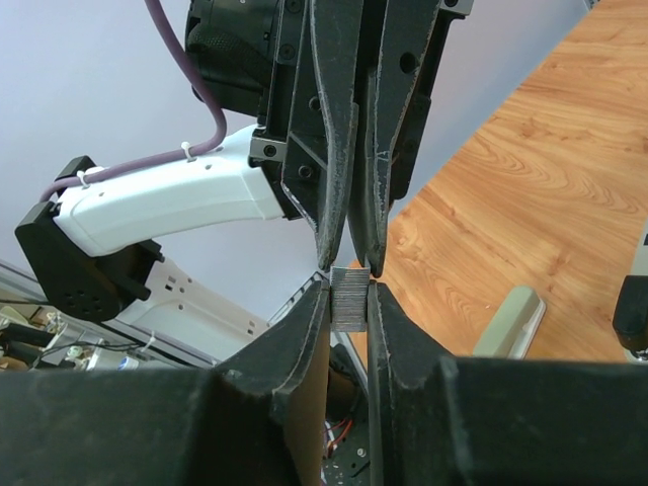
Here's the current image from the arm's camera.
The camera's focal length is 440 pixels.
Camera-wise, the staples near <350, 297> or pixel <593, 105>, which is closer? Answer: staples near <350, 297>
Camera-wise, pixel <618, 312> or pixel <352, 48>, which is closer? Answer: pixel <352, 48>
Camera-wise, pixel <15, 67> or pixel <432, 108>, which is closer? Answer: pixel <15, 67>
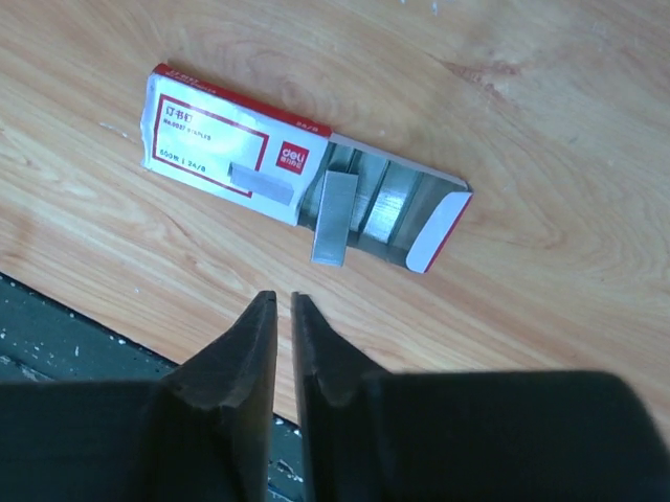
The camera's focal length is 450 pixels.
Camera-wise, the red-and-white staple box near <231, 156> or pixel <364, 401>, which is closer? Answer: pixel <364, 401>
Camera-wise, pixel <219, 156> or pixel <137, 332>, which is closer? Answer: pixel <219, 156>
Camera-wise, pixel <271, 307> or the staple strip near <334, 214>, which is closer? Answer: pixel <271, 307>
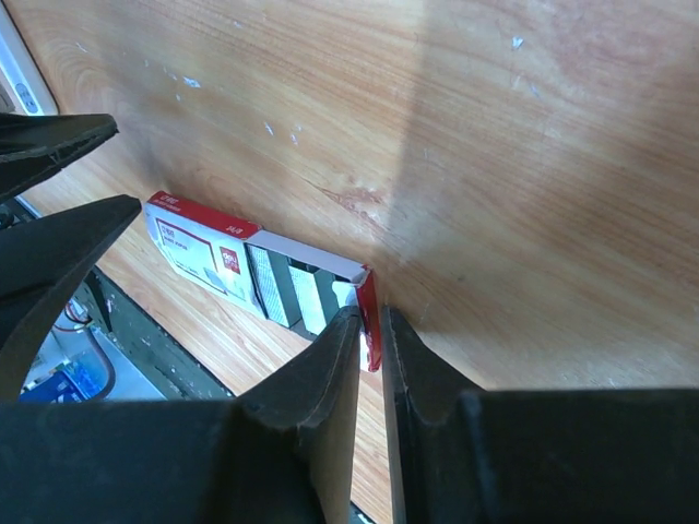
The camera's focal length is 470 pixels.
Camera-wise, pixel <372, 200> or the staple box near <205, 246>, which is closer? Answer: pixel <372, 200>
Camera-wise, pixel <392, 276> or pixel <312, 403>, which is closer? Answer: pixel <312, 403>
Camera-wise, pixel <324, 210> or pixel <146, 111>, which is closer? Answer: pixel <324, 210>
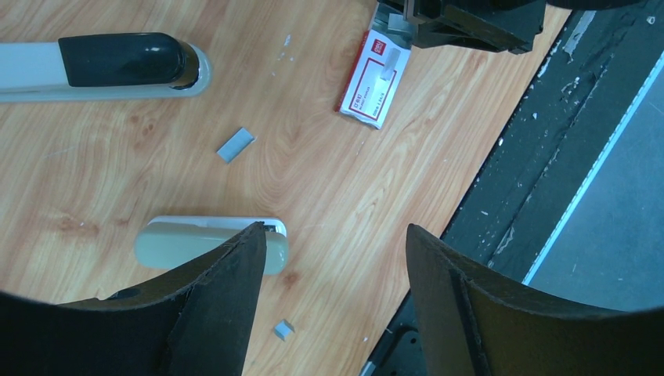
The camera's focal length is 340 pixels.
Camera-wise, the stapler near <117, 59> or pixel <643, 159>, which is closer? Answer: stapler near <117, 59>
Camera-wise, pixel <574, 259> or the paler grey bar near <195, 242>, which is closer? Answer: paler grey bar near <195, 242>
